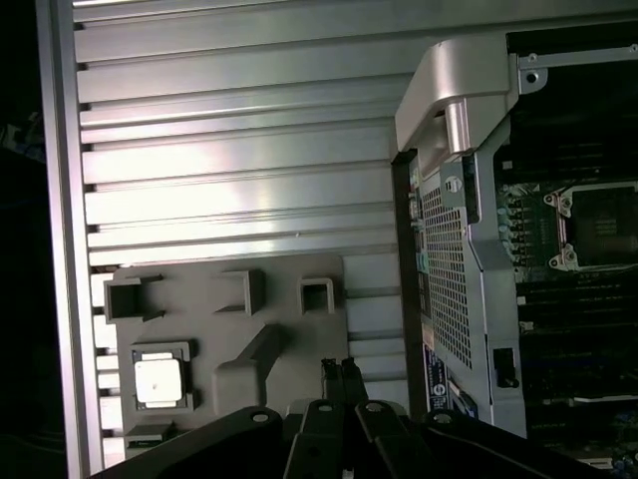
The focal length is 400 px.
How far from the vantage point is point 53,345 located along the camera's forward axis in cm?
122.0

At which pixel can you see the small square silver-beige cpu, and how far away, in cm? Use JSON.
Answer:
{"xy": [160, 379], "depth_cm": 35.6}

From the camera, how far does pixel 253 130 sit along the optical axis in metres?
0.373

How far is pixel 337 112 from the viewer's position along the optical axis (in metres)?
0.368

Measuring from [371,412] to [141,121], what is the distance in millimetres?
366

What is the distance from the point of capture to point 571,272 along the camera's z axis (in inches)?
13.36

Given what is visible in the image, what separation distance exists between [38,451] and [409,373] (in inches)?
55.81

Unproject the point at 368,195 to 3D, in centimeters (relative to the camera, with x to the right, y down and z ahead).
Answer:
(4.8, -4.8, 36.7)

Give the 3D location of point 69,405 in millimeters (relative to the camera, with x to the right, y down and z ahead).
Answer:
(-241, 154, 380)

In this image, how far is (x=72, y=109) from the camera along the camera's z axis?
1.255 ft

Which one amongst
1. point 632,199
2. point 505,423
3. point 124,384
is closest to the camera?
point 505,423

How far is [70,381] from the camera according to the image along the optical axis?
380mm

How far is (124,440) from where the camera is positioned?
34.7 cm

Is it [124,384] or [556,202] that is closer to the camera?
[556,202]

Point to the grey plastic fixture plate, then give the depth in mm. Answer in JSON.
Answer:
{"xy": [200, 319], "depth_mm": 369}

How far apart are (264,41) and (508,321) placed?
325 mm

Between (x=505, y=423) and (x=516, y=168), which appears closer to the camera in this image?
(x=505, y=423)

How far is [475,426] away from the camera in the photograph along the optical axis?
102 mm

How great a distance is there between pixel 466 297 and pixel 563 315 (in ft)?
0.567
